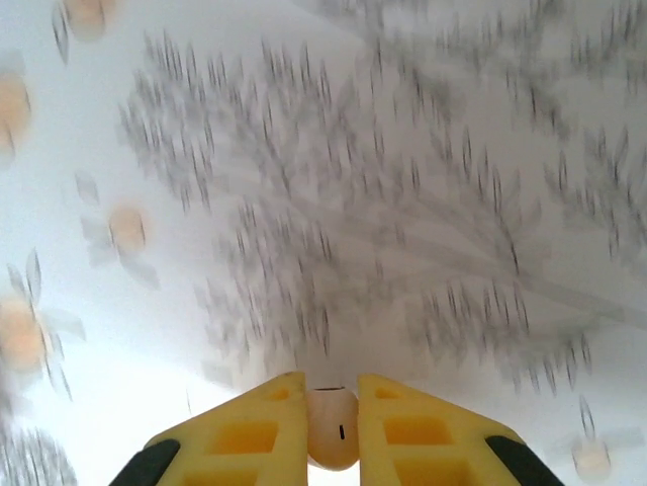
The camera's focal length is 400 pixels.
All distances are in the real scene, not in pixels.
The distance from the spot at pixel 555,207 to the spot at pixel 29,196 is 12.9 centimetres.
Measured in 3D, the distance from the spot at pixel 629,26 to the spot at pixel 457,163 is 4.8 centimetres.
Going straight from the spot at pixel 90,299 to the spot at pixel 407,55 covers 9.8 centimetres.
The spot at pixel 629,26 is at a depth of 8.8 centimetres.
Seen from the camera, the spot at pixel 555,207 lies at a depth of 9.3 centimetres.
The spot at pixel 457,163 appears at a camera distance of 9.3 centimetres.
